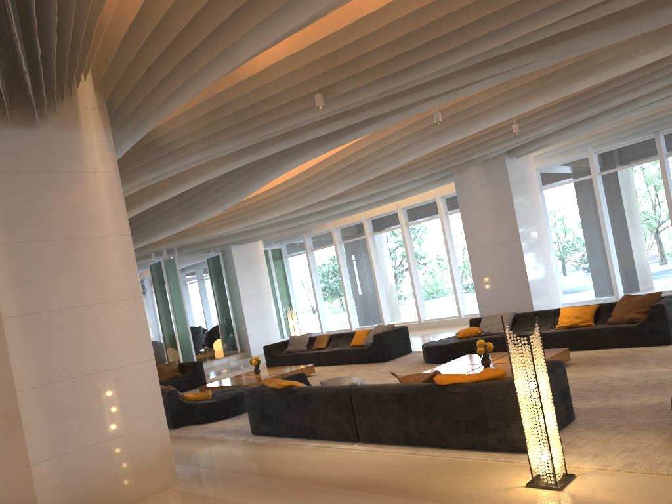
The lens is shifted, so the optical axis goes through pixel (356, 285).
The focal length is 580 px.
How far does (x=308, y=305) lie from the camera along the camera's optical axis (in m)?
20.0

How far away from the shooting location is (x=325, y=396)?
6.12 metres

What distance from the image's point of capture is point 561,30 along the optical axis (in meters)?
5.27

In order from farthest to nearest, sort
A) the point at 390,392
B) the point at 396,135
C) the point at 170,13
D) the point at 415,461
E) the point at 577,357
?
1. the point at 396,135
2. the point at 577,357
3. the point at 390,392
4. the point at 415,461
5. the point at 170,13

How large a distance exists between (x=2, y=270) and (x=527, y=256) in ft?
30.5

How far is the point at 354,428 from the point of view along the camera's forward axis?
5.90m

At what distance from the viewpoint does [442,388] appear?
5.10 meters

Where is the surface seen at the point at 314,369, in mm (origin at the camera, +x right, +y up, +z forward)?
(-810, -1644, 11361)

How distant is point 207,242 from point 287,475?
41.7ft

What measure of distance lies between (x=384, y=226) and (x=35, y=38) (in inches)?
533

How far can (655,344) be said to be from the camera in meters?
7.89

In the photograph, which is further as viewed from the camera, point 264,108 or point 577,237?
point 577,237

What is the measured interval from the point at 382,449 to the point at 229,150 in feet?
13.4

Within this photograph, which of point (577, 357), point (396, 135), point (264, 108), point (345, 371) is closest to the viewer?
point (264, 108)

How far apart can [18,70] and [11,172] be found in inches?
33.7

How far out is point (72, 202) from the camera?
17.7ft

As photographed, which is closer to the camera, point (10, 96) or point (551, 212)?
point (10, 96)

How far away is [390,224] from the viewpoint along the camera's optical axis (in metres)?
17.1

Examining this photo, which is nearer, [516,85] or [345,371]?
[516,85]

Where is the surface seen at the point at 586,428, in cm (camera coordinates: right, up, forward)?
(197, -123, 499)

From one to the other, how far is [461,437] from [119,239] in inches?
146

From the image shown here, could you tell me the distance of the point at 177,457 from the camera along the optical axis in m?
6.85

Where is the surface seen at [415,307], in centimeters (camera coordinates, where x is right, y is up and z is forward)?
(171, -64, 1692)
